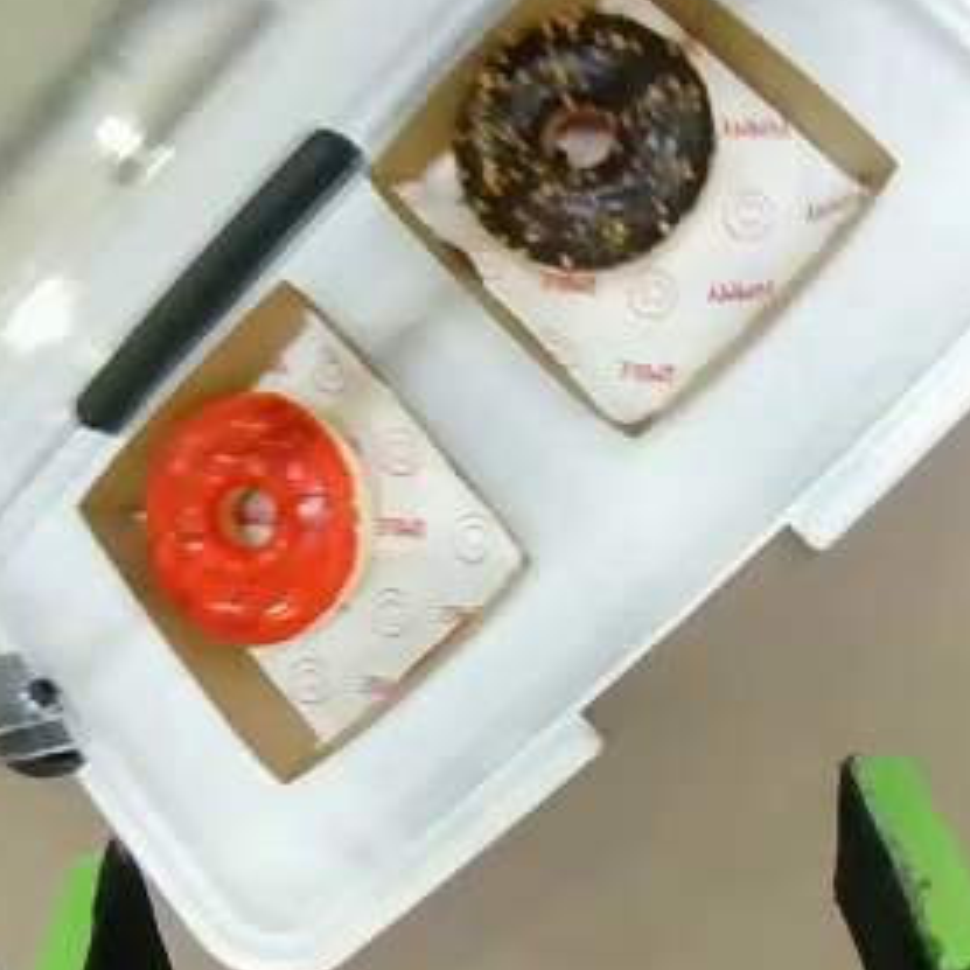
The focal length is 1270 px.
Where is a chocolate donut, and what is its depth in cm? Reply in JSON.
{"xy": [586, 85], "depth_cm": 42.7}
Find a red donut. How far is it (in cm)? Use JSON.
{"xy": [257, 523], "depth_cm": 47.6}
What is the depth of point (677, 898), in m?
0.441
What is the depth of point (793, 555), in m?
0.430
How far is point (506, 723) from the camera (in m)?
0.454
